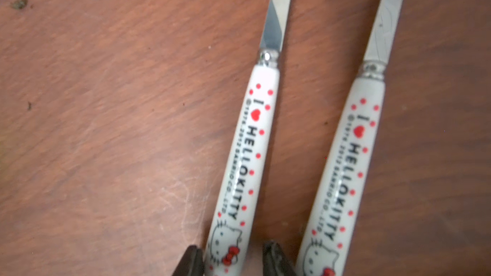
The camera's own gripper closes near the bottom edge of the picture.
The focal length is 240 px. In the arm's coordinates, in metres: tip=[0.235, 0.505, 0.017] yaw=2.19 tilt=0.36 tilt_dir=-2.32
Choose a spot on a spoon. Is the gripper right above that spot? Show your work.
Spoon: at (323, 250)
Spot straight below the gripper: (237, 259)
Gap right in the picture: about 0.030 m
Gap up in the picture: about 0.012 m
Picture right, in the arm's axes = (cos(yaw), sin(yaw)) = (cos(2.19), sin(2.19)) = (-0.580, 0.814)
Picture up, in the arm's axes = (-sin(yaw), cos(yaw)) = (-0.814, -0.580)
Move = gap right * picture right + gap up * picture up = 0.030 * (-0.580, 0.814) + 0.012 * (-0.814, -0.580) = (-0.027, 0.017) m
Target = tip + move = (0.235, 0.505) + (-0.027, 0.017) = (0.208, 0.522) m
Distance to move = sqrt((-0.027)^2 + 0.017^2) = 0.032 m
Lined up (within 0.02 m)? 0.032 >= 0.02, so no
